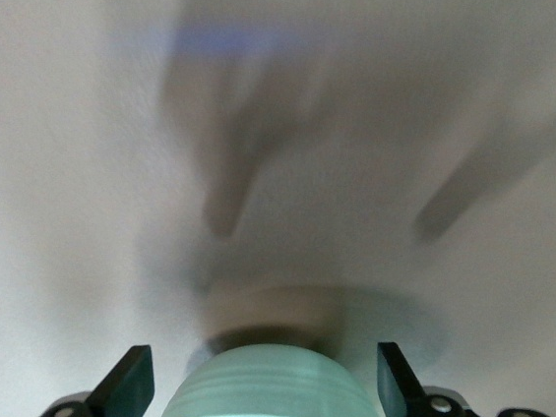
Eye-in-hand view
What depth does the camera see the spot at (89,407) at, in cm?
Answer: about 11.1 cm
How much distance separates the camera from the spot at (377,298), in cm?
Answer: about 19.7 cm
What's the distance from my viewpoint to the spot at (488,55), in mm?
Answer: about 117 mm
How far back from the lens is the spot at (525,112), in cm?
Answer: about 12.7 cm
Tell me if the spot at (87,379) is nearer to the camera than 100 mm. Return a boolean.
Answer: false
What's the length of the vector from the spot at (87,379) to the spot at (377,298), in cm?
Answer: about 22.1 cm
